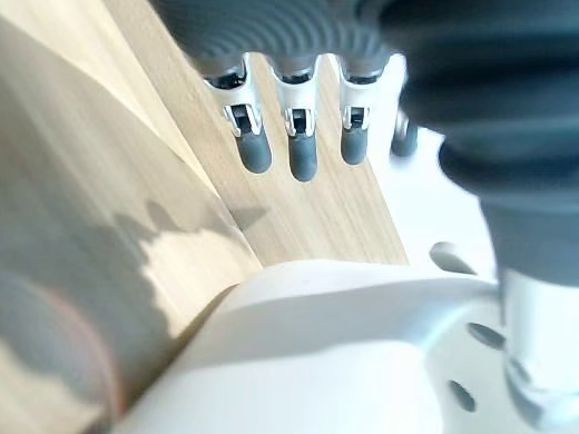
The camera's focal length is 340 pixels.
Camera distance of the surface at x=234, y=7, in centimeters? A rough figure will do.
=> 7
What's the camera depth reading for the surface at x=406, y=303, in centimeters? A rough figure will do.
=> 9
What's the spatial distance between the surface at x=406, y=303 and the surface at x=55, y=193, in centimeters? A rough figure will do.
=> 8
